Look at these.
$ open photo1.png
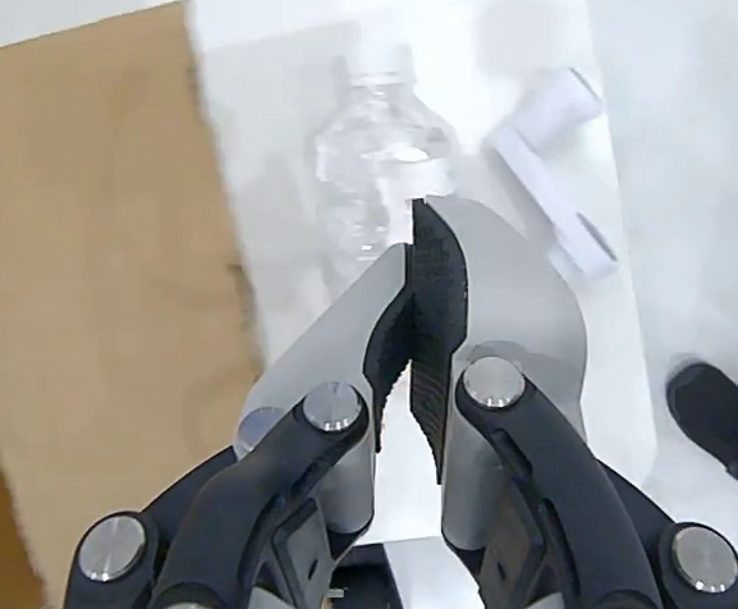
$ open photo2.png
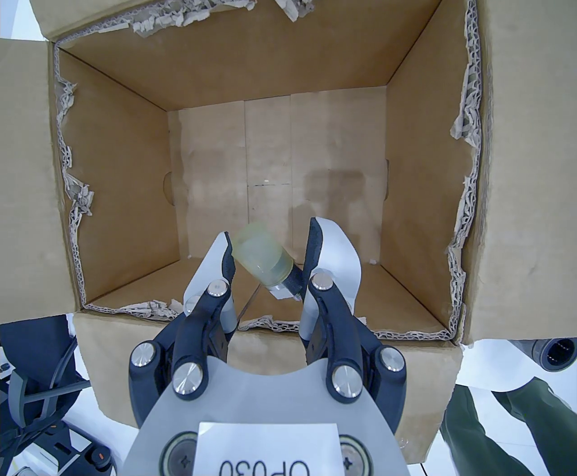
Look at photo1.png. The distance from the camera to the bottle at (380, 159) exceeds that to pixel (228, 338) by 5.4 in.
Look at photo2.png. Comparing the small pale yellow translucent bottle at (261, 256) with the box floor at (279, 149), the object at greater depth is the box floor.
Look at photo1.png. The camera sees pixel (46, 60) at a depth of 8.0 in.
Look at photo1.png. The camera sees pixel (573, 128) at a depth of 12.7 in.
